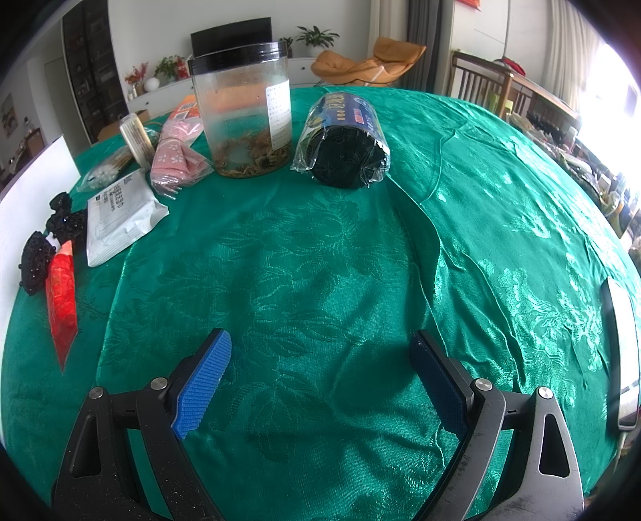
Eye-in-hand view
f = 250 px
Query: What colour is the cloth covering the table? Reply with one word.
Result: Green
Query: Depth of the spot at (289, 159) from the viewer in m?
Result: It's roughly 0.217 meters from the lens.
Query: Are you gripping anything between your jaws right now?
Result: No, they're empty.
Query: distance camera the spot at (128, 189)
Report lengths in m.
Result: Depth: 0.182 meters.
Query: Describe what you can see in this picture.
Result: Two dark gripper jaws reach over a table with a shiny green cloth, where a clear jar, a plastic-wrapped black roll, a white packet and other small items sit, with a tan chair and plants in the room behind.
